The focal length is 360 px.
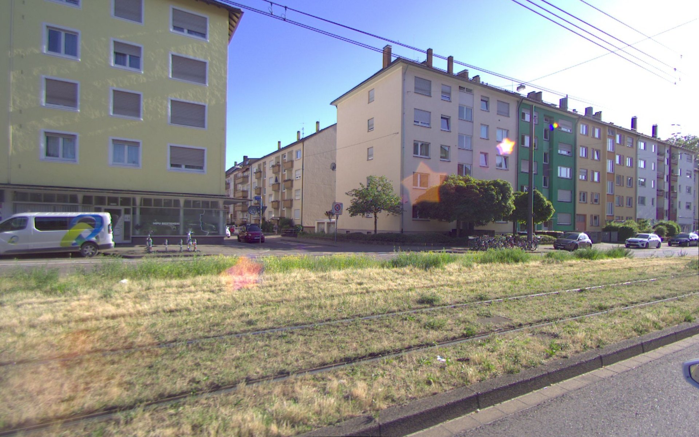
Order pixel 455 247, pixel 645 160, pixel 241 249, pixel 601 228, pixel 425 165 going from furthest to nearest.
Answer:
1. pixel 645 160
2. pixel 601 228
3. pixel 425 165
4. pixel 455 247
5. pixel 241 249

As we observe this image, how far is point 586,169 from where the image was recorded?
157ft

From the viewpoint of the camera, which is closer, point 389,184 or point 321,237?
point 389,184

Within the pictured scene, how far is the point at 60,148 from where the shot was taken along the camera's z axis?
20.1 meters

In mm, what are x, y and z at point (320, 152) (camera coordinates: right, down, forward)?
(-4543, -9623, 51914)

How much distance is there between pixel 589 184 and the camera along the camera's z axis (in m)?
48.4

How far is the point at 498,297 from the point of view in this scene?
24.0 ft

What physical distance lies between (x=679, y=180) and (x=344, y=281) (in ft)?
264

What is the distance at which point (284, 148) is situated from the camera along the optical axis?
56.3 meters

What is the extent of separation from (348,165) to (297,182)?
14597mm

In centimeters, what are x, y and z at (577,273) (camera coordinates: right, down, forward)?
(706, 157, 1122)

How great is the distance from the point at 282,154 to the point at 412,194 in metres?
31.6

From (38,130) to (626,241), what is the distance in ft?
159

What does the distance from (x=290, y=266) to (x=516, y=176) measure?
37006 mm

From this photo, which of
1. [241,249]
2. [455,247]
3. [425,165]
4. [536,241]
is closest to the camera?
[241,249]

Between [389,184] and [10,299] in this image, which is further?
[389,184]

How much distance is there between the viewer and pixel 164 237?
22.5m

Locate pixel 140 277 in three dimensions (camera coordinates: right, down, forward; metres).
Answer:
(-4.82, 1.23, 8.17)

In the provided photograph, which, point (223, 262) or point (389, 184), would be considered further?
point (389, 184)

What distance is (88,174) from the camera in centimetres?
2054

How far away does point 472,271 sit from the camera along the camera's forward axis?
438 inches

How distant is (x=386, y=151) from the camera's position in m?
33.5

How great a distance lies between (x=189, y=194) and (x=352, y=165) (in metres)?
20.2
